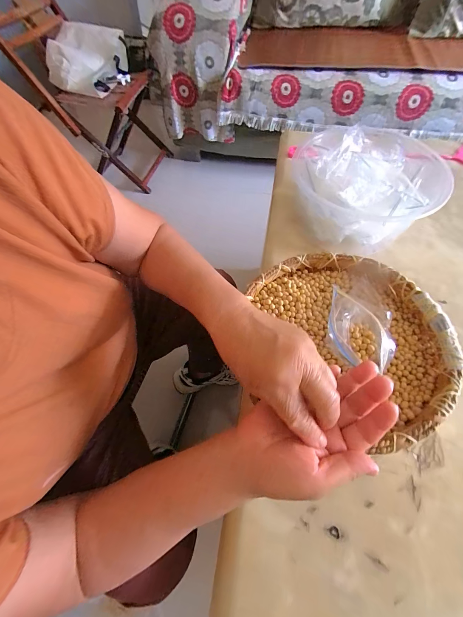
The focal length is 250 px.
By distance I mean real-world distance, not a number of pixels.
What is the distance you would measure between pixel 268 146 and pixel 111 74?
708 millimetres

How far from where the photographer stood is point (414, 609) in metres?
0.230

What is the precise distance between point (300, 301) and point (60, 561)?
0.351 metres

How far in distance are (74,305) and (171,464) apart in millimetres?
187

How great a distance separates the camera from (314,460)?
19.7cm

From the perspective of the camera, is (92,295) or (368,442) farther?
(92,295)

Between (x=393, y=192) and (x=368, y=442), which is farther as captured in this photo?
(x=393, y=192)

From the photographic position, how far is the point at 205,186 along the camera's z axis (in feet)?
4.591

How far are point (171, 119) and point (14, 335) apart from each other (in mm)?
1336

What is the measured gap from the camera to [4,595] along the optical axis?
7.25 inches

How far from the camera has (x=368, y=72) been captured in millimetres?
949

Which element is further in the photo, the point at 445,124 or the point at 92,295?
the point at 445,124

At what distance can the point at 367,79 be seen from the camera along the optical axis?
949 millimetres

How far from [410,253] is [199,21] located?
120.8 centimetres

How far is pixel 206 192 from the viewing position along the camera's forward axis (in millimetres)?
1402

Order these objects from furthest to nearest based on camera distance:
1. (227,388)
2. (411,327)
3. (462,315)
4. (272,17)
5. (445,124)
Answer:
1. (272,17)
2. (445,124)
3. (227,388)
4. (462,315)
5. (411,327)

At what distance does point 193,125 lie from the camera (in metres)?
1.180

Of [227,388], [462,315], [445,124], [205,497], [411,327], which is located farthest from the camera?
[445,124]

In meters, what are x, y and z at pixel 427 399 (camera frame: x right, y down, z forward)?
(0.214, 0.099, 0.275)

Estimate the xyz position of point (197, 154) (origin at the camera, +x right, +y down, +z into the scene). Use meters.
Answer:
(-0.186, -0.840, 1.369)

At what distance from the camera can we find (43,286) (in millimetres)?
222

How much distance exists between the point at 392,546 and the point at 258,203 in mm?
1340

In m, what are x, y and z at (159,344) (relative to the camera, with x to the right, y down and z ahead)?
(-0.150, 0.076, 0.526)
